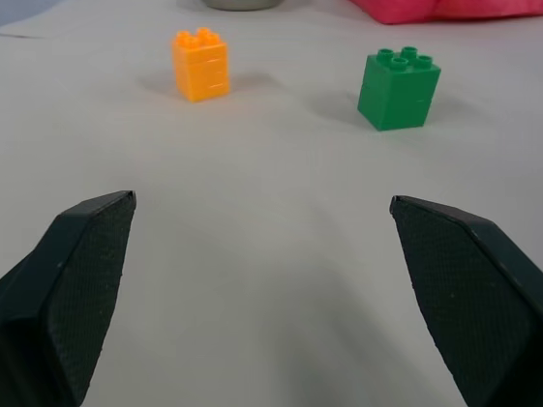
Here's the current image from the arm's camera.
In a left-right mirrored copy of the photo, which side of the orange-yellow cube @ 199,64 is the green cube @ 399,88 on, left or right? left
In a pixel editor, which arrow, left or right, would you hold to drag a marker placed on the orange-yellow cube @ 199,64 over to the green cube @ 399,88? right
